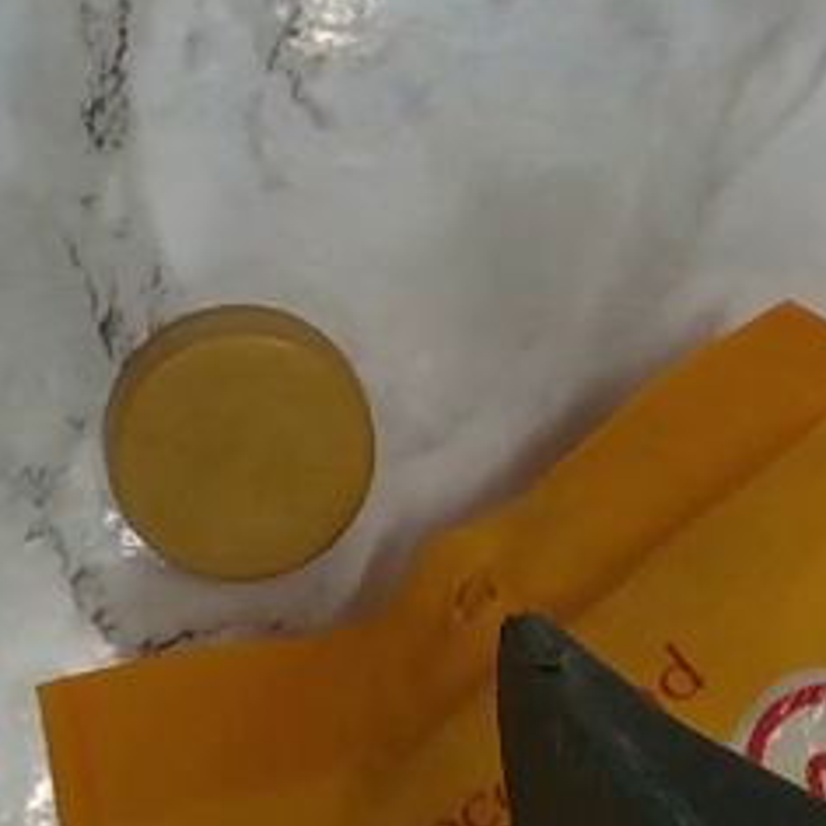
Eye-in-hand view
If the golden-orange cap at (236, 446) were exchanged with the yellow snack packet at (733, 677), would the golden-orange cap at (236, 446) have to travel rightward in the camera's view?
yes
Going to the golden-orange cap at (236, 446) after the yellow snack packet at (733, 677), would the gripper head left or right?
left
